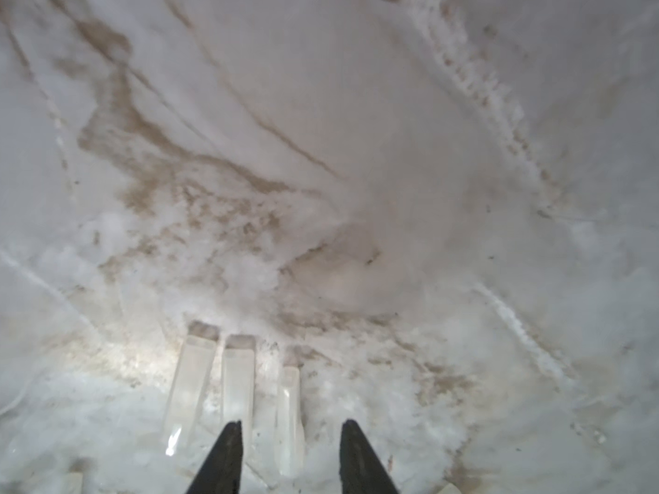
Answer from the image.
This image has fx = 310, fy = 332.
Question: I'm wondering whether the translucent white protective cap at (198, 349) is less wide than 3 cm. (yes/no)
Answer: Yes

